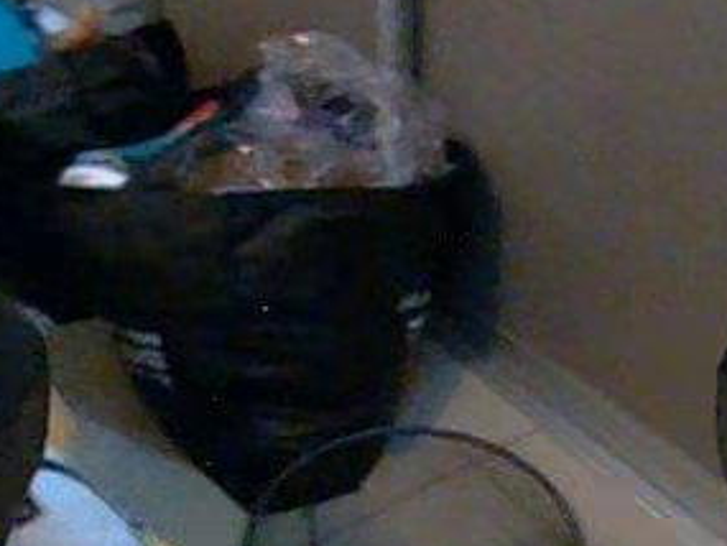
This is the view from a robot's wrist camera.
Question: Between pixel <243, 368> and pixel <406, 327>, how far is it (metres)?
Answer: 0.198

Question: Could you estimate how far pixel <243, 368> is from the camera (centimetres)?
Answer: 109.4

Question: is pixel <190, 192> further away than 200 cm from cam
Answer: Nope

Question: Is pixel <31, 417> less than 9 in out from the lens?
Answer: Yep

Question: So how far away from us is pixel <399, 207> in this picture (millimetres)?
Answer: 1081

